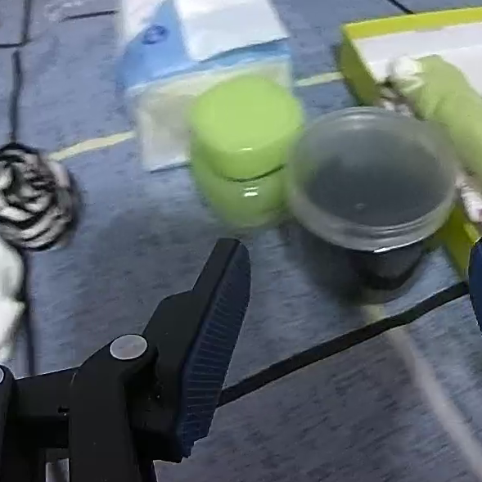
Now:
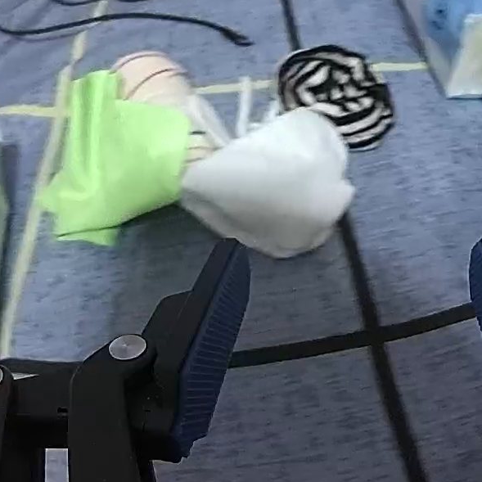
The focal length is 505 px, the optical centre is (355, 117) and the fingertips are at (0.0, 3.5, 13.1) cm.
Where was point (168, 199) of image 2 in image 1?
out of view
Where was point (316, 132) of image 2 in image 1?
out of view
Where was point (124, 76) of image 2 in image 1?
out of view
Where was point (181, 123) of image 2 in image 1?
out of view
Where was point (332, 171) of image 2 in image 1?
out of view
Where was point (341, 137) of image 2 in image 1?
[20, 244]
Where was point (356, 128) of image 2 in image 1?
[36, 231]
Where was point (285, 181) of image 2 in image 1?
out of view
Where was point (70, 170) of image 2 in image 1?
out of view
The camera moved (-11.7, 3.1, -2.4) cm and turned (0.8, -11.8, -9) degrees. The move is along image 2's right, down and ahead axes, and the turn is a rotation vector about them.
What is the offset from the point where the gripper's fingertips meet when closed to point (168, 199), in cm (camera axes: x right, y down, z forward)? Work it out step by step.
Same point in image 1: out of view, so can't triangulate
Depth ≈ 19.9 cm
Right of the camera ≈ -7.8 cm
Down from the camera ≈ 3.4 cm
Offset = (right, down, depth) - fingertips = (-7.8, 3.4, 19.9) - (0.0, 3.5, 13.1) = (-7.8, -0.1, 6.8) cm
Is that point where the fingertips would close? no
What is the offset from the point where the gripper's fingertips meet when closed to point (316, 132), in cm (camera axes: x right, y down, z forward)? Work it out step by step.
Same point in image 1: out of view, so can't triangulate
Depth ≈ 22.0 cm
Right of the camera = (x - centre x) × depth / focal length = (316 - 355) × 22.0 / 505 = -1.7 cm
Down from the camera = (y - centre y) × depth / focal length = (132 - 117) × 22.0 / 505 = 0.7 cm
Offset = (right, down, depth) - fingertips = (-1.7, 0.7, 22.0) - (0.0, 3.5, 13.1) = (-1.7, -2.8, 8.9) cm
Is that point where the fingertips would close? no
